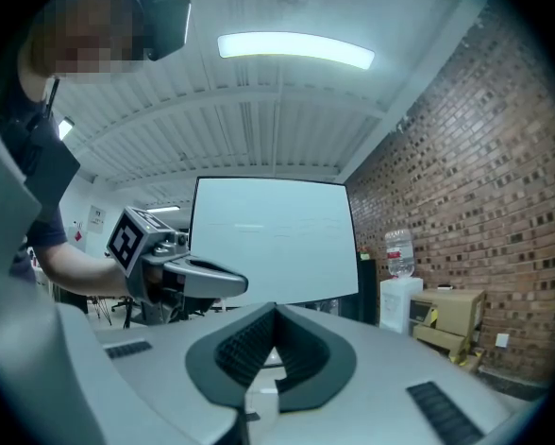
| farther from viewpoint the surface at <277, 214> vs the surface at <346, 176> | the surface at <346, 176> |
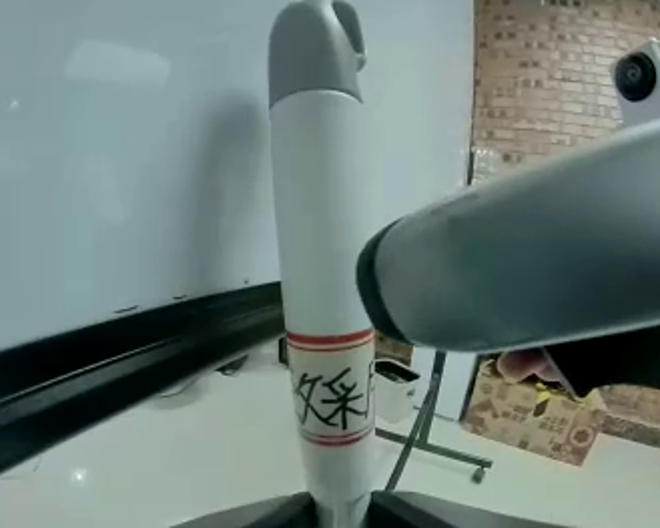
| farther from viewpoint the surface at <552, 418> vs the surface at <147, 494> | the surface at <552, 418> |
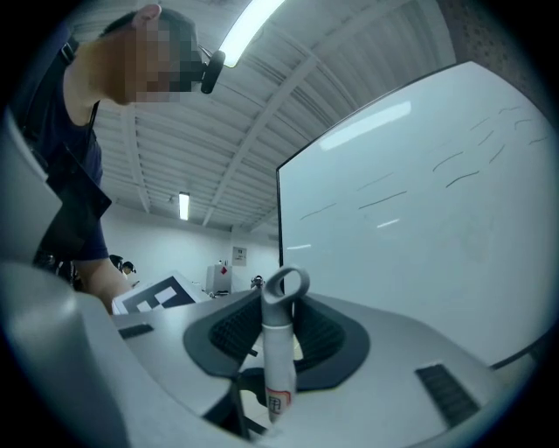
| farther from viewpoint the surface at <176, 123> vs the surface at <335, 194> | the surface at <176, 123> |
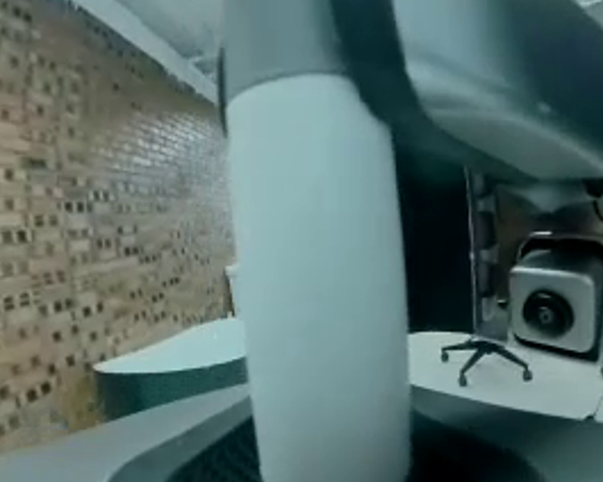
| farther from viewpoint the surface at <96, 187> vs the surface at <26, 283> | the surface at <96, 187> |
